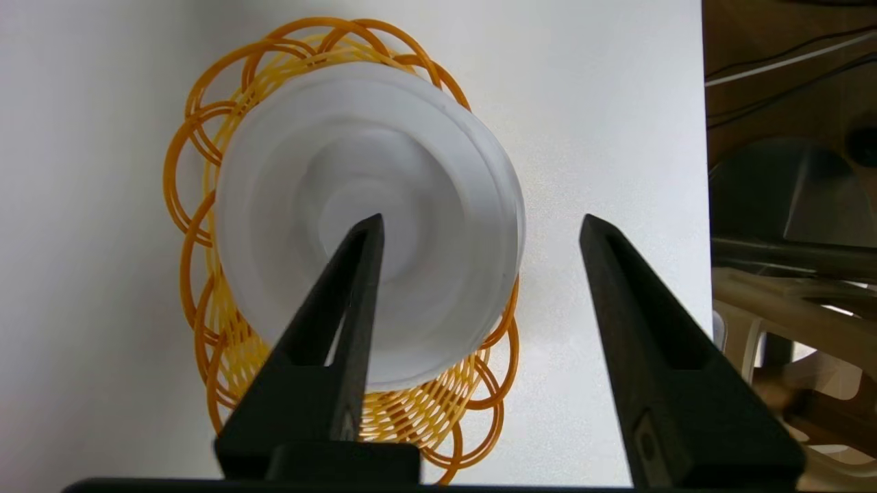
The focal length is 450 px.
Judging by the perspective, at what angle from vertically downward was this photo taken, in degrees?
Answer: 12°.
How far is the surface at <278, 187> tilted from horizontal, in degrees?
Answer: 25°.
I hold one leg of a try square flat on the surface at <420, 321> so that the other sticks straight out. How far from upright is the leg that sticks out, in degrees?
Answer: 32°.
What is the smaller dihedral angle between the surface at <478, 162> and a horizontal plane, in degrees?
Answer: 19°.
